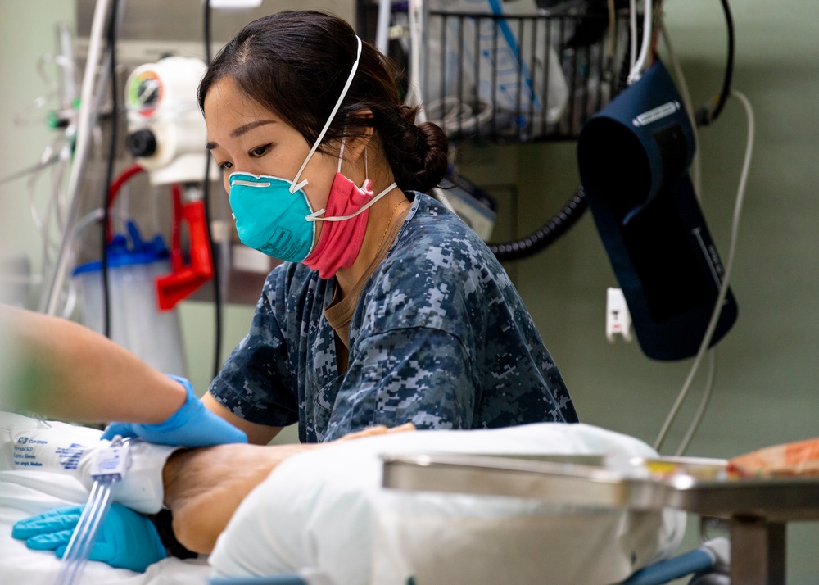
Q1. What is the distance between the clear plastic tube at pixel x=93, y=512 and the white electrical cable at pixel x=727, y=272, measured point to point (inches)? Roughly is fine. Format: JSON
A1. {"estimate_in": 36}

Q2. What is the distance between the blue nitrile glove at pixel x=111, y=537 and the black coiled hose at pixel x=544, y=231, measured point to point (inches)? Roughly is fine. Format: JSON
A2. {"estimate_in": 37}

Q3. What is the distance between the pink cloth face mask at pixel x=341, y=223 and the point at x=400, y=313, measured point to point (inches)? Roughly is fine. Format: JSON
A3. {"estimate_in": 8}

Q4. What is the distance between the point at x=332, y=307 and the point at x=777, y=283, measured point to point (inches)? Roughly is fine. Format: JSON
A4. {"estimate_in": 27}

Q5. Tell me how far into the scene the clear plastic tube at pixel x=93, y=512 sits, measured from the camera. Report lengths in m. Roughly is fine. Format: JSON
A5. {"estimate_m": 1.07}

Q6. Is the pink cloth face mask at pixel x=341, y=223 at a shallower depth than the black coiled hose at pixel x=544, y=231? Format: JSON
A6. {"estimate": true}

